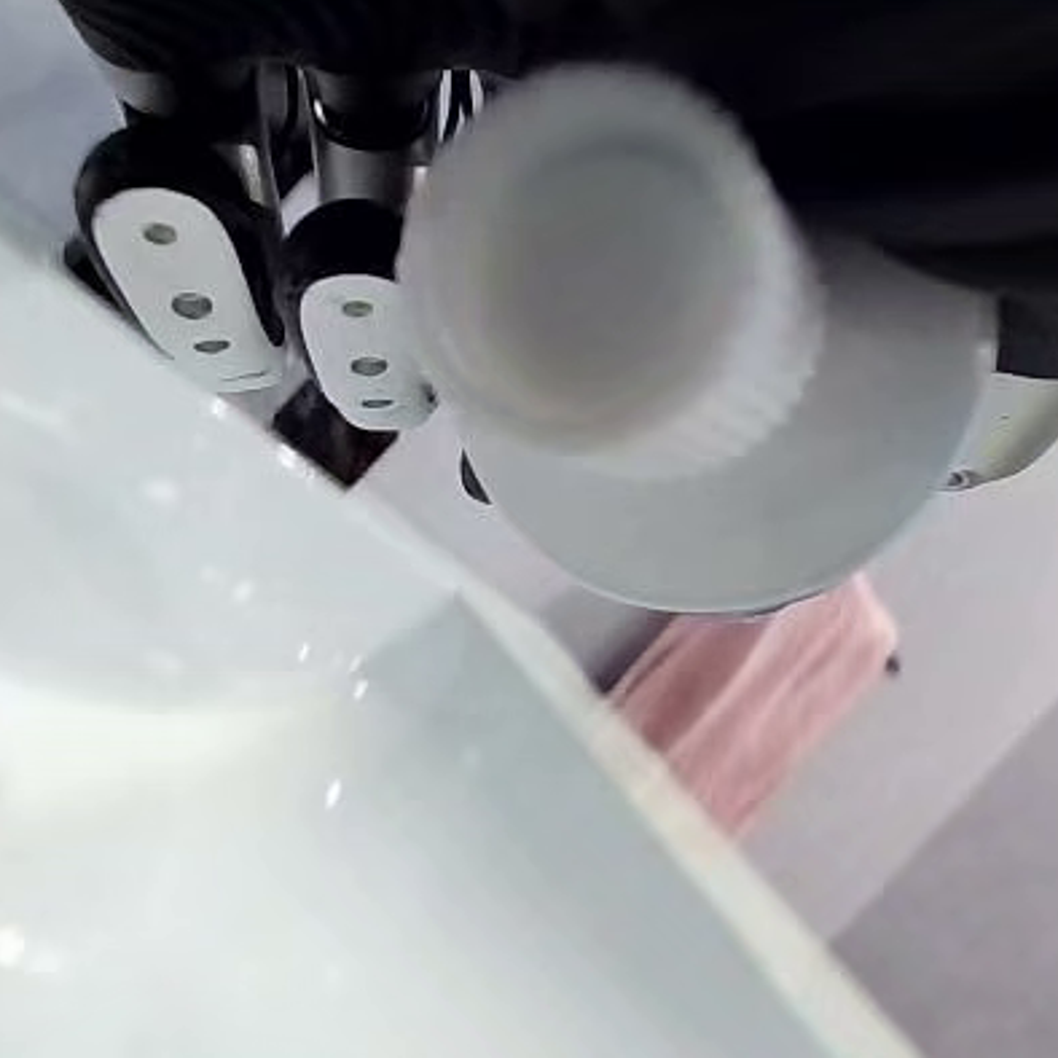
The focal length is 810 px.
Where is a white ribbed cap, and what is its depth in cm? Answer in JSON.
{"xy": [608, 272], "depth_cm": 6.3}
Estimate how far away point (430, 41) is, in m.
0.07
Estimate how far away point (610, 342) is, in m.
0.06
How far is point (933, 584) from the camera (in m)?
0.74
